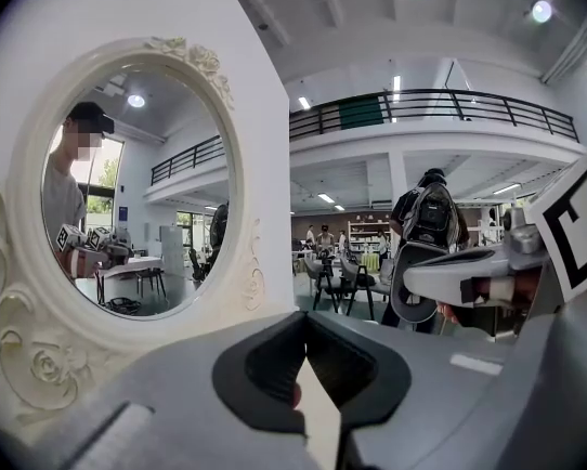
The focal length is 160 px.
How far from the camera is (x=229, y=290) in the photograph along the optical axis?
0.417 metres

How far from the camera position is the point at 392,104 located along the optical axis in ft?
7.150

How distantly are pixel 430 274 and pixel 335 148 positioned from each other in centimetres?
287.2

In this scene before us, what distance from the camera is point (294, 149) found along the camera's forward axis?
274.3cm

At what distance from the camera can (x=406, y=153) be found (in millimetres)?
2087

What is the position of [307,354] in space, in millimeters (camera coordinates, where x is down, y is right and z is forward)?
(85, 9, 101)

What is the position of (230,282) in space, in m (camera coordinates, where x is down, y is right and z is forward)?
(0.126, -0.170, 0.417)

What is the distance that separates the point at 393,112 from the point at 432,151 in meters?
1.024

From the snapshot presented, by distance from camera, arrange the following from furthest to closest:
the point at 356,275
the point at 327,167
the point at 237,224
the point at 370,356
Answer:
1. the point at 327,167
2. the point at 356,275
3. the point at 237,224
4. the point at 370,356

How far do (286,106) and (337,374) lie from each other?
3.955ft

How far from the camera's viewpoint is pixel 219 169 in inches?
128.57

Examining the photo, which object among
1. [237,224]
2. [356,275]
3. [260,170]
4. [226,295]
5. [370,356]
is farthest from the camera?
[356,275]

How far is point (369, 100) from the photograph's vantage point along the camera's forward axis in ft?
7.650

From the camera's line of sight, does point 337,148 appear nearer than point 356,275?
No

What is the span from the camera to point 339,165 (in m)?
2.839

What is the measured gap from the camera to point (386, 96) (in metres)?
2.183

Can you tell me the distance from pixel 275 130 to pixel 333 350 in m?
0.868

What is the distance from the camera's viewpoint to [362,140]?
7.540 ft

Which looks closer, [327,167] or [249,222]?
[249,222]

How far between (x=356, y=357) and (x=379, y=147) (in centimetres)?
288.3

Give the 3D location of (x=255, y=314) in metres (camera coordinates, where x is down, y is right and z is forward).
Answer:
(0.268, -0.131, 0.516)

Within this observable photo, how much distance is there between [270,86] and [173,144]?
5.076 m

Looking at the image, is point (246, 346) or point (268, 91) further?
point (268, 91)
